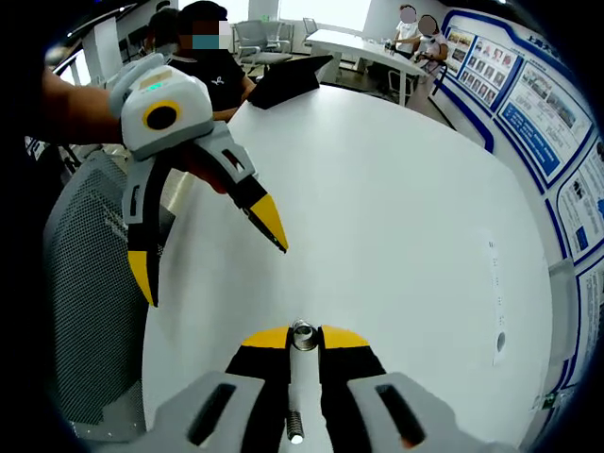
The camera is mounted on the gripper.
[request] How far are the surface at (356, 305) and the spring at (302, 333) from each other?
[reply] ~12.5 centimeters
[request] Relative to the camera, is the surface at (425, 241) farther off than the surface at (356, 305)?
[reply] Yes.
[request] How far away does the surface at (298, 117) sit from the point where this was shot?
[reply] The camera is 37.8 centimeters from the surface at (298, 117).
[request] Depth-wise, the surface at (136, 213) or the surface at (380, 279): which comes first?
[reply] The surface at (136, 213) is closer.
[request] Could you figure out which of the spring at (302, 333) and the surface at (276, 293) is farther away?
[reply] The surface at (276, 293), I'd say.
[request] What's the distance from my viewpoint to the surface at (326, 237)?
[reply] That's 25.4 centimeters.
